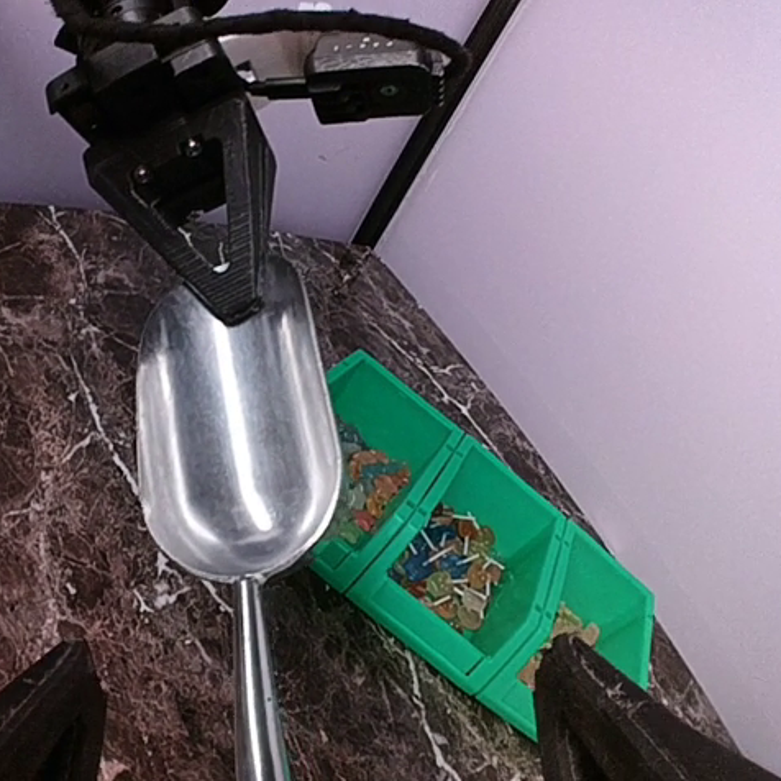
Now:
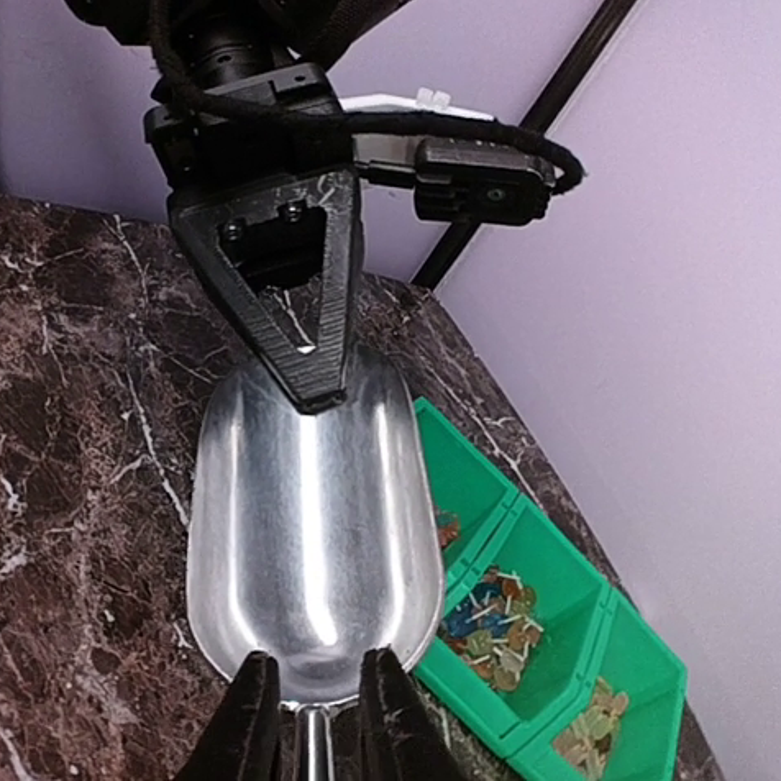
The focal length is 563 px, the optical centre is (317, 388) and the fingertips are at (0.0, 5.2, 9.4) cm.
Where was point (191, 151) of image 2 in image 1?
[94, 112]
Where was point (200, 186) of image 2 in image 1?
[108, 140]
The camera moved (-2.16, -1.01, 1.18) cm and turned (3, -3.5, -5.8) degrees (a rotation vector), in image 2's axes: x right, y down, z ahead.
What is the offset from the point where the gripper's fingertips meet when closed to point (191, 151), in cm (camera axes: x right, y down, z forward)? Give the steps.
Same point in image 1: (94, 112)
Lens distortion: too large to triangulate
Estimated depth ~ 17.4 cm
Right of the camera ~ -4.2 cm
Down from the camera ~ -7.9 cm
Offset = (right, down, depth) - fingertips = (-4.2, -7.9, 17.4) - (0.0, 5.2, 9.4) = (-4.2, -13.1, 8.0) cm
Is that point where the fingertips would close? no
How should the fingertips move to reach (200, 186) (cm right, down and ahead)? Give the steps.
Same point in image 1: (108, 140)
Lens distortion: too large to triangulate
Estimated depth ~ 18.2 cm
Right of the camera ~ -4.0 cm
Down from the camera ~ -6.9 cm
Offset = (right, down, depth) - fingertips = (-4.0, -6.9, 18.2) - (0.0, 5.2, 9.4) = (-4.0, -12.1, 8.8) cm
Is that point where the fingertips would close? no
